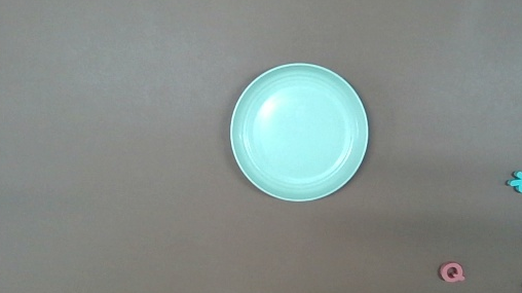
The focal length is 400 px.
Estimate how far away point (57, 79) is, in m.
0.595
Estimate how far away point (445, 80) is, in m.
0.587
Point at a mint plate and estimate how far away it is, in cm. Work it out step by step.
Position in the image: (300, 133)
Edges: (230, 132), (368, 132)
Size in pixels = 368 - 230 = 138 px
Actual size ≈ 19.9 cm
Distance = focal length · actual size / size in pixels = 400 · 19.9 / 138 = 57.7 cm
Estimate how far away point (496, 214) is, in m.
0.619
